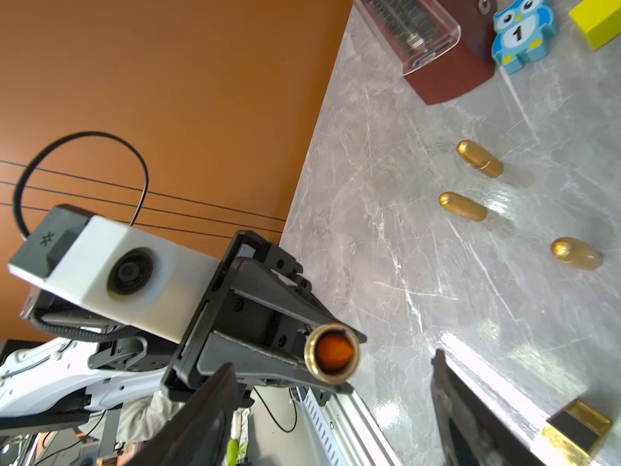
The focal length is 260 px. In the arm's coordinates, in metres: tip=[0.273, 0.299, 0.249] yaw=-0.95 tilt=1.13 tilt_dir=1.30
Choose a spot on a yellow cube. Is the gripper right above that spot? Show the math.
Yellow cube: pixel (602, 18)
Going straight down, the gripper lands at: (550, 345)
Gap right in the picture ~ 0.093 m
Gap up in the picture ~ 0.241 m
Picture right, in the arm's axes = (cos(yaw), sin(yaw)) = (cos(-0.95), sin(-0.95)) = (0.582, -0.813)
Picture up, in the arm's axes = (-sin(yaw), cos(yaw)) = (0.813, 0.582)
Move = gap right * picture right + gap up * picture up = 0.093 * (0.582, -0.813) + 0.241 * (0.813, 0.582) = (0.250, 0.065) m
Target = tip + move = (0.273, 0.299) + (0.250, 0.065) = (0.523, 0.364) m
Length of the move = sqrt(0.250**2 + 0.065**2) = 0.258 m
Lined up (within 0.02 m)? 0.258 >= 0.02, so no
